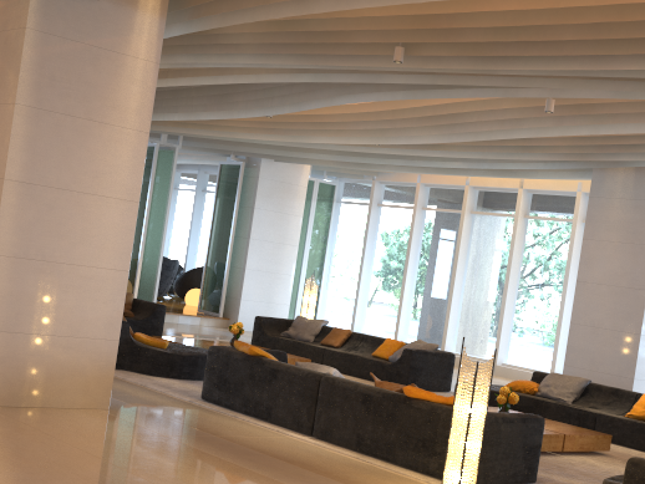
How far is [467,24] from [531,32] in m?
0.57

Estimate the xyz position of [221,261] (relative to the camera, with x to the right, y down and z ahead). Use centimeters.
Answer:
(-207, 42, 2284)

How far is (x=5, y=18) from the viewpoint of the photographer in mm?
9626

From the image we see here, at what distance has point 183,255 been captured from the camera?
29336mm

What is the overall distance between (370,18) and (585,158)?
19.0ft

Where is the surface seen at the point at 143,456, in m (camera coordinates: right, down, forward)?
(-1.29, 1.56, 8.07)

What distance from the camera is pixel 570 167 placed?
16.1 metres

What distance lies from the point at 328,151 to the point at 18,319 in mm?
11585

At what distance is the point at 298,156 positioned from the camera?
68.8 feet

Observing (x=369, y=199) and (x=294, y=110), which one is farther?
(x=369, y=199)

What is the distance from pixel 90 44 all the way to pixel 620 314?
8.80 meters

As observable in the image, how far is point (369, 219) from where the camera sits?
23.5 meters

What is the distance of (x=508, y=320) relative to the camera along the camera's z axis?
798 inches

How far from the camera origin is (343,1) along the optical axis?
8485 millimetres

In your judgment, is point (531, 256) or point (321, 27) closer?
point (321, 27)

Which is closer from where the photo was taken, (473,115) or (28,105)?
(28,105)

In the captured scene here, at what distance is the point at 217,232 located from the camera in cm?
2313

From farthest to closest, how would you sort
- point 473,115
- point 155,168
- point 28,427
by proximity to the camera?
point 155,168, point 473,115, point 28,427

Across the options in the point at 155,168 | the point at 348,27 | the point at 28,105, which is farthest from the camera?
the point at 155,168

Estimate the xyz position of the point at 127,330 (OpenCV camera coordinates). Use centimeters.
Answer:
(-224, 103, 1293)

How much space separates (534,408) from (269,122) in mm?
7314

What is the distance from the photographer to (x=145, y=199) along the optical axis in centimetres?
2150

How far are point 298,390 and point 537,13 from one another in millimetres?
3937
